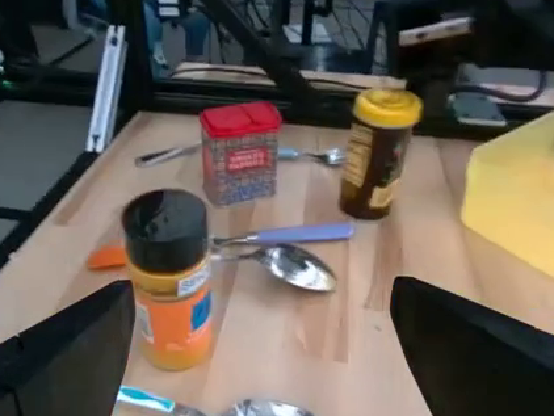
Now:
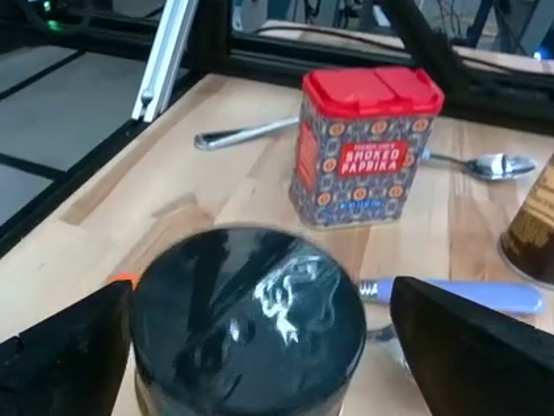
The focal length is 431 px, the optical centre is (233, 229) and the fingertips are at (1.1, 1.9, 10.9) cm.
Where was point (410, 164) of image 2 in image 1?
[271, 160]
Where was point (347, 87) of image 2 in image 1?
[223, 118]
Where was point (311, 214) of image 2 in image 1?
[216, 198]
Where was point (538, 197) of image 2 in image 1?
[347, 169]
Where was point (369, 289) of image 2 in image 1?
[252, 237]
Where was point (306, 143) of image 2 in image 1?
[207, 155]
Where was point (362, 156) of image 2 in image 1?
[241, 158]
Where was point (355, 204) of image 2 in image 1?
[243, 188]
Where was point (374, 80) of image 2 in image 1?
[240, 112]
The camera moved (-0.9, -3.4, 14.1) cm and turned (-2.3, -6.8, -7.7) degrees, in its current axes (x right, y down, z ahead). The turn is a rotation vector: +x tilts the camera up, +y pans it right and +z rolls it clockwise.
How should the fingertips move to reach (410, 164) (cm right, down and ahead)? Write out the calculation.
Match in image 1: (271, 160)
Lens distortion: small
Corrected for the turn = (271, 160) rotated by (2.3, 6.8, 7.7) degrees = (334, 150)
Disparity in x = 334 - 410 = -76 px
Pixels from centre = 334 - 233 = 101 px
Depth = (focal length * move right - pixels from centre * move ahead) / disparity = (431 * (-0.9) - 101 * 14.1) / (-76) = (-387.9 - 1424.1) / (-76) = -1812 / (-76) = 23.8 cm
Right of the camera = (x - centre x) * depth / focal length = (410 - 233) * 23.8 / 431 = 9.8 cm
Down from the camera = (y - centre y) * depth / focal length = (164 - 229) * 23.8 / 431 = -3.6 cm
Offset = (right, down, depth) - fingertips = (9.8, -3.6, 23.8) - (1.1, 1.9, 10.9) = (8.7, -5.5, 12.9) cm
Between the fingers? no
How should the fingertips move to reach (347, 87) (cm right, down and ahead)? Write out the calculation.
Match in image 1: (223, 118)
Lens distortion: small
Corrected for the turn = (223, 118) rotated by (2.3, 6.8, 7.7) degrees = (291, 102)
Disparity in x = 291 - 347 = -56 px
Pixels from centre = 291 - 233 = 58 px
Depth = (focal length * move right - pixels from centre * move ahead) / disparity = (431 * (-0.9) - 58 * 14.1) / (-56) = (-387.9 - 817.8) / (-56) = -1205.7 / (-56) = 21.5 cm
Right of the camera = (x - centre x) * depth / focal length = (347 - 233) * 21.5 / 431 = 5.7 cm
Down from the camera = (y - centre y) * depth / focal length = (87 - 229) * 21.5 / 431 = -7.1 cm
Offset = (right, down, depth) - fingertips = (5.7, -7.1, 21.5) - (1.1, 1.9, 10.9) = (4.6, -9.0, 10.6) cm
Between the fingers? no
